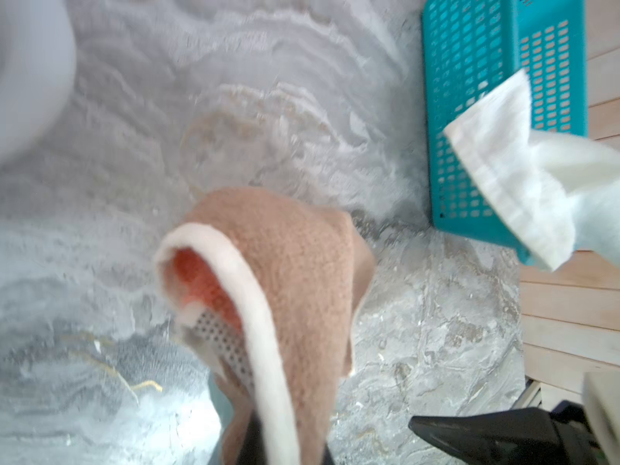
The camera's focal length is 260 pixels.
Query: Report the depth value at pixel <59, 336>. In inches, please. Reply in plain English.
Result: The depth is 5.5 inches.
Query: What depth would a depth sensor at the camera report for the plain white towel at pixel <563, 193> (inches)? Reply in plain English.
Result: Close to 11.3 inches.
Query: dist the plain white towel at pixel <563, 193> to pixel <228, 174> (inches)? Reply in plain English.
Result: About 12.9 inches, straight-line.
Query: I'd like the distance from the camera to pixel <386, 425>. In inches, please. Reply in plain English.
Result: About 12.4 inches.
